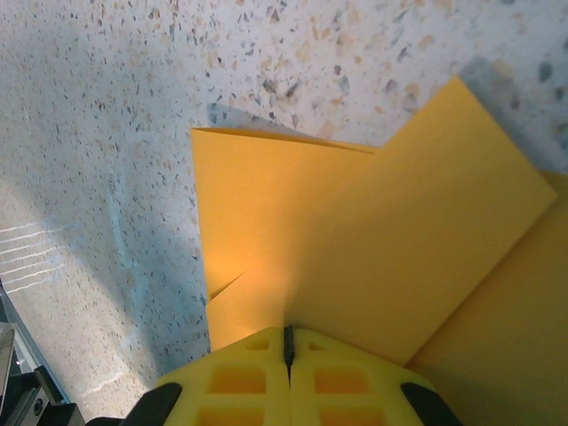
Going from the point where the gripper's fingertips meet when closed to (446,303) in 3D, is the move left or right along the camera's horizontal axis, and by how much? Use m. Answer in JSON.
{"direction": "right", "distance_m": 0.028}

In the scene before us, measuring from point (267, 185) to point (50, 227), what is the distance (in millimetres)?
234

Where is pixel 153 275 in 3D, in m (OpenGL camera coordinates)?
(-0.056, -0.025, -0.147)

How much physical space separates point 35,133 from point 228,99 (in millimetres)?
192

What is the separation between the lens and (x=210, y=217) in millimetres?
101

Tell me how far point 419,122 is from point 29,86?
0.234 m

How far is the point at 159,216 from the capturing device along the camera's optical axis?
0.428ft

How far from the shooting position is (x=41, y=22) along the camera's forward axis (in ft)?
0.542

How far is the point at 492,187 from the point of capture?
2.06 inches

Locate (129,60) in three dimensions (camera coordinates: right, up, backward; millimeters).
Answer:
(-54, 54, -119)

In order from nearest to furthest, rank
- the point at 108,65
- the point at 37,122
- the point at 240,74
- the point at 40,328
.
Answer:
the point at 240,74
the point at 108,65
the point at 37,122
the point at 40,328

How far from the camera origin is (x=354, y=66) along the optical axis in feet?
0.212

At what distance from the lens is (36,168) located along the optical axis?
235 millimetres

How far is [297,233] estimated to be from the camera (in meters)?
0.080

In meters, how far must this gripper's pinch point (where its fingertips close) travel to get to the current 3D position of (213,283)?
0.032

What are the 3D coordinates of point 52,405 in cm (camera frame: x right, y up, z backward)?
(-9.7, -7.9, -14.4)

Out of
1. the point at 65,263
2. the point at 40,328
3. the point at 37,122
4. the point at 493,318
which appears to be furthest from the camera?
the point at 40,328

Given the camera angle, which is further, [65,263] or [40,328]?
[40,328]

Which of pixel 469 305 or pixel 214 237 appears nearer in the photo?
pixel 469 305

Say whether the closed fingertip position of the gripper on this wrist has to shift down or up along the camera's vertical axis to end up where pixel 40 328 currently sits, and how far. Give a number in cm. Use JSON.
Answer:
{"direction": "down", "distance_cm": 9.2}

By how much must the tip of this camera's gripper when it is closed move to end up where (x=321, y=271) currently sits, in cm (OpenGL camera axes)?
(0.7, 2.2, 1.5)

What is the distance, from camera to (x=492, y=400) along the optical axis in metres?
0.062

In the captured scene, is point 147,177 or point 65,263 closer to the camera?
point 147,177

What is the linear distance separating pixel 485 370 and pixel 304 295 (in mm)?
39

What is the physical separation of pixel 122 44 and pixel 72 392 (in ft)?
1.208

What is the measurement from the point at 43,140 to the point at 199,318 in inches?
6.44

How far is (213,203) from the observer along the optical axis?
9.8 cm
